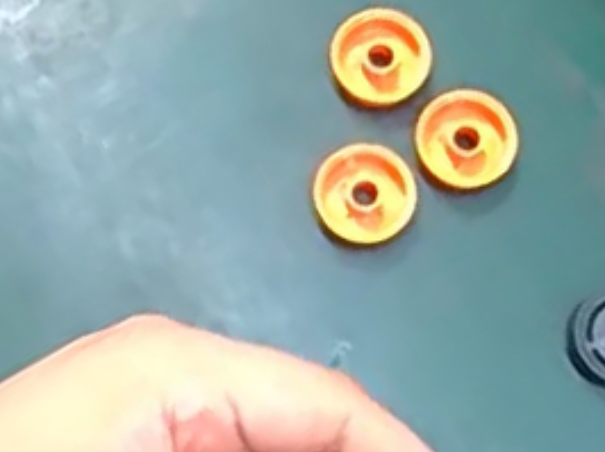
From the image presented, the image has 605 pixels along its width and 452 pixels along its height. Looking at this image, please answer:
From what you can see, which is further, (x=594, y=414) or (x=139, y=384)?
(x=594, y=414)

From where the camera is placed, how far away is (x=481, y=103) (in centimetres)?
34.8

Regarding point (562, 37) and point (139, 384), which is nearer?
point (139, 384)

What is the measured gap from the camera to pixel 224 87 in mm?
357

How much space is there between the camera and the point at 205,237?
1.134 ft

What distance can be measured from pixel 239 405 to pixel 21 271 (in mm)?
101

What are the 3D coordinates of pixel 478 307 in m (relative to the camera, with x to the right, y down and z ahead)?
(0.045, 0.021, 0.341)

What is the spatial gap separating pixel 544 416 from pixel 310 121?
0.099 meters

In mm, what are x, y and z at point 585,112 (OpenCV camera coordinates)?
(75, -30, 355)

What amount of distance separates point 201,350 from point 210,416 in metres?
0.014

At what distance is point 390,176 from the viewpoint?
1.124ft

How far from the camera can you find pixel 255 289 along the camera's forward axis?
34.2 cm

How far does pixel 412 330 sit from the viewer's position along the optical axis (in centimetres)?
34.0

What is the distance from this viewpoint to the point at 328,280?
34.3 cm

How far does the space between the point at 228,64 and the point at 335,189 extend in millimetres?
48

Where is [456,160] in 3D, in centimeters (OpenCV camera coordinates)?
(4.0, -1.7, 34.9)

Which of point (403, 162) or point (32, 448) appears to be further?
point (403, 162)

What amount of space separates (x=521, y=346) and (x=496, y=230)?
0.031m

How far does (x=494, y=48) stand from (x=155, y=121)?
0.308 ft

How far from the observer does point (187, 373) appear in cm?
26.3

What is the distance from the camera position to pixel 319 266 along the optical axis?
344 millimetres
